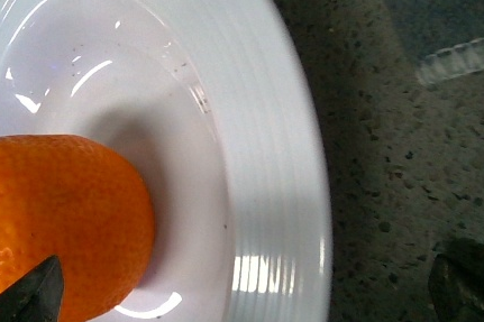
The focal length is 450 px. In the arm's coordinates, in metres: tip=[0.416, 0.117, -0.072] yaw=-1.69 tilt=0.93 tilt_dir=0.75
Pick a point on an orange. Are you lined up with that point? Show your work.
Orange: at (43, 228)
Going straight down, the gripper lands at: (259, 262)
Gap right in the picture ≈ -0.055 m
Gap up in the picture ≈ 0.005 m
Picture right, in the arm's axes = (cos(yaw), sin(yaw)) = (cos(-1.69), sin(-1.69)) = (-0.119, -0.993)
Picture up, in the arm's axes = (-sin(yaw), cos(yaw)) = (0.993, -0.119)
Move = gap right × picture right + gap up × picture up = -0.055 × (-0.119, -0.993) + 0.005 × (0.993, -0.119) = (0.012, 0.054) m
New position = tip + move = (0.416, 0.117) + (0.012, 0.054) = (0.428, 0.171) m
Distance to move = √(0.012² + 0.054²) = 0.055 m
Lined up (within 0.02 m)? 0.055 ≥ 0.02, so no
